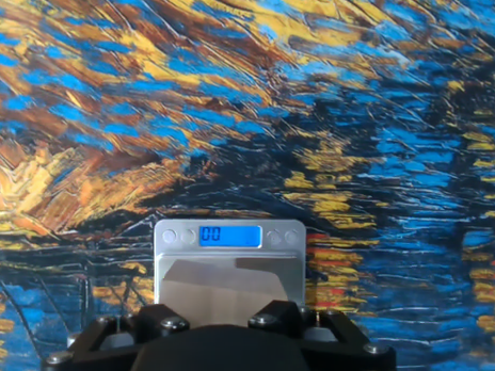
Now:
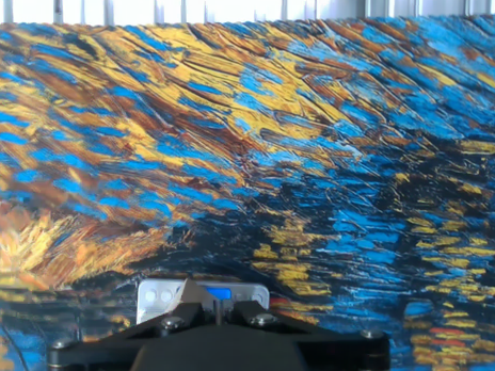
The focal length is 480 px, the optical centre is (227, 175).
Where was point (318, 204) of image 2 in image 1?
[358, 122]
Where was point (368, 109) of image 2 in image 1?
[414, 7]
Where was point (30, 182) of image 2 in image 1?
[23, 110]
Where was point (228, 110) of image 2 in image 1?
[251, 15]
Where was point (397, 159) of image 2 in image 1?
[449, 64]
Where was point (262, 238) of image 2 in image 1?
[295, 164]
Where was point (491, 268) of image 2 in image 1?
out of view
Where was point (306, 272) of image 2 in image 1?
[347, 202]
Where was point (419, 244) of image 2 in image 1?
[477, 163]
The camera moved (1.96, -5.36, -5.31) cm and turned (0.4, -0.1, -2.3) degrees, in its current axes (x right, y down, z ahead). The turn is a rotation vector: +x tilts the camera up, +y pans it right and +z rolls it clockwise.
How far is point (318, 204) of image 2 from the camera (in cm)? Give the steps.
Match in image 1: (358, 122)
Lens distortion: small
Without the rotation = (358, 122) rotated by (-0.4, 0.1, 2.3) degrees = (361, 131)
Disparity in y = 131 − 204 = -73 px
Pixels from centre = 131 − 175 = -44 px
Depth = (focal length × move down − pixels from centre × move ahead) / disparity = (480 × (-5.36) − (-44) × (-5.31)) / (-73) = (-2572.8 − 233.64) / (-73) = -2806.44 / (-73) = 38.4 cm
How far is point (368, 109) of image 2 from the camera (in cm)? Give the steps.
Match in image 1: (414, 7)
Lens distortion: small
Without the rotation = (414, 7) rotated by (-0.4, 0.1, 2.3) degrees = (421, 18)
Disparity in y = 18 − 109 = -91 px
Pixels from centre = 18 − 175 = -157 px
Depth = (focal length × move down − pixels from centre × move ahead) / disparity = (480 × (-5.36) − (-157) × (-5.31)) / (-91) = (-2572.8 − 833.67) / (-91) = -3406.47 / (-91) = 37.4 cm
